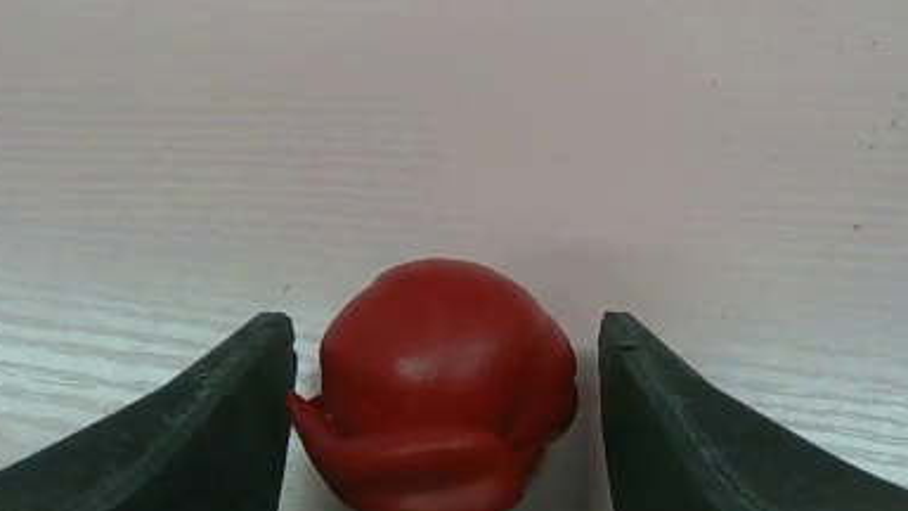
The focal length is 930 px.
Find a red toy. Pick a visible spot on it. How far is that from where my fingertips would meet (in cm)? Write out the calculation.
Where the fingertips would meet: pixel (443, 334), depth ≈ 14.9 cm
Red toy: pixel (440, 408), depth ≈ 11.6 cm
Ahead = object depth - fingertip depth = 11.6 - 14.9 = -3.3 cm
Right of the fingertips ≈ 0.1 cm
Down from the fingertips ≈ 0.5 cm
Straight-line distance = √(ahead² + right² + down²) = √((-3.3)² + 0.1² + 0.5²) = 3.3 cm
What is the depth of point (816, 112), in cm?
17.3
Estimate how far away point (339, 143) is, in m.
0.179
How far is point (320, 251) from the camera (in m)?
0.170
